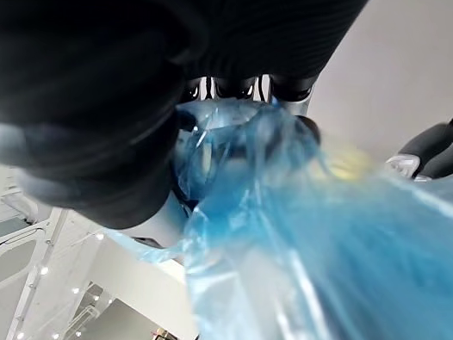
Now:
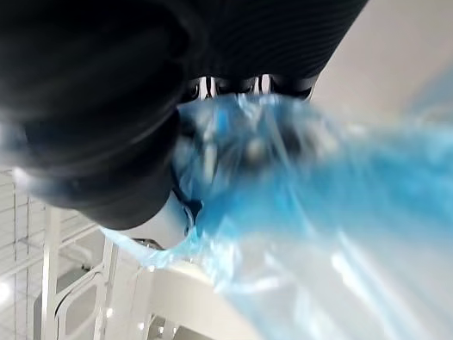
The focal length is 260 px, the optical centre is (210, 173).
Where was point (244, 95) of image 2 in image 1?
hidden
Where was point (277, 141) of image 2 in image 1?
hidden
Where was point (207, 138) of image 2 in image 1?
moved
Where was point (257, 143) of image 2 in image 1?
hidden
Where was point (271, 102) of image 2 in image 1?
hidden
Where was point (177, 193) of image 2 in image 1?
on the gripper
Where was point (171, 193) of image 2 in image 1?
on the gripper
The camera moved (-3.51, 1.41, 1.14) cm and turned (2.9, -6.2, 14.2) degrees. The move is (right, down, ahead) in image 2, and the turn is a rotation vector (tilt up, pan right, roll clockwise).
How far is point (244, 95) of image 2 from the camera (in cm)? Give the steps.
Same point in image 1: hidden, so can't triangulate
Depth ≈ 10.6 cm
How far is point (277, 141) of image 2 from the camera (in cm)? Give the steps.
Same point in image 1: hidden, so can't triangulate
Depth ≈ 10.6 cm
